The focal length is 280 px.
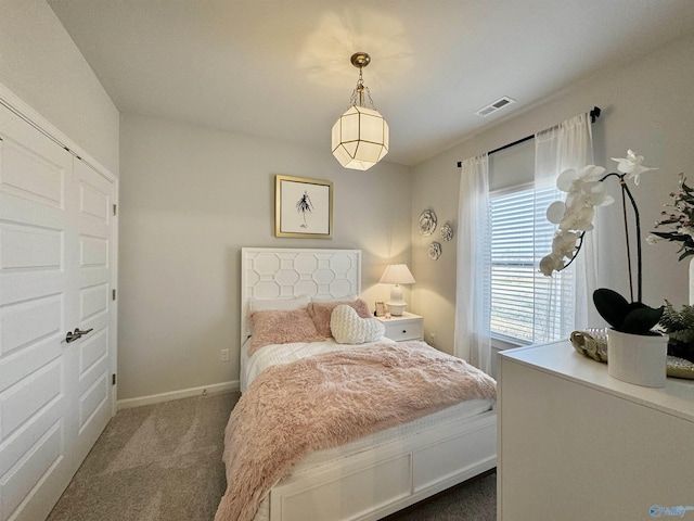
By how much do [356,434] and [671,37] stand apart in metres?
2.92

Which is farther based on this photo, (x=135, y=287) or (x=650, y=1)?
(x=135, y=287)

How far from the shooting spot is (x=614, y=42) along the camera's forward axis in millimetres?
1717

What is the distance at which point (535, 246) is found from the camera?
2.40 m

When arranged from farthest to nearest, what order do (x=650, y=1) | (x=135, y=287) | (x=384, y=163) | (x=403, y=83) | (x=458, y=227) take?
1. (x=384, y=163)
2. (x=458, y=227)
3. (x=135, y=287)
4. (x=403, y=83)
5. (x=650, y=1)

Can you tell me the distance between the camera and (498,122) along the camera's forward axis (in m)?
2.71

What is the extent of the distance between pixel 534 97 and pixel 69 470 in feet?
13.9

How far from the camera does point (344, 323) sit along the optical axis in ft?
8.41

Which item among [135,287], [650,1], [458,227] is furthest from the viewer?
[458,227]

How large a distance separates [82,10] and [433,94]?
2308 mm

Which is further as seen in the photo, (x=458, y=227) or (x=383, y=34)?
(x=458, y=227)

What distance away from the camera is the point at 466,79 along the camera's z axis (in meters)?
2.08

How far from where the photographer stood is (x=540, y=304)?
2324 mm

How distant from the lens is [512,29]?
163 centimetres

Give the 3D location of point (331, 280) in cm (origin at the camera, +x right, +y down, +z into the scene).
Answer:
(-19, 24, 335)

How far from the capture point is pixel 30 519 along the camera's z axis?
53.3 inches

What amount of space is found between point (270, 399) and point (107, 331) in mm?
1757

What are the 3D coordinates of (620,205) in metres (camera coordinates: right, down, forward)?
(1.87, -0.37, 1.89)

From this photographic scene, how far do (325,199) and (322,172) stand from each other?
333mm

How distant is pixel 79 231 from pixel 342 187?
2.49m

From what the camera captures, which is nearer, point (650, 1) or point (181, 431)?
point (650, 1)

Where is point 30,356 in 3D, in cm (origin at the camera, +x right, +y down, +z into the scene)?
(-156, 47, 137)

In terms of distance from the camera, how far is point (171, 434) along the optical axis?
2.19m
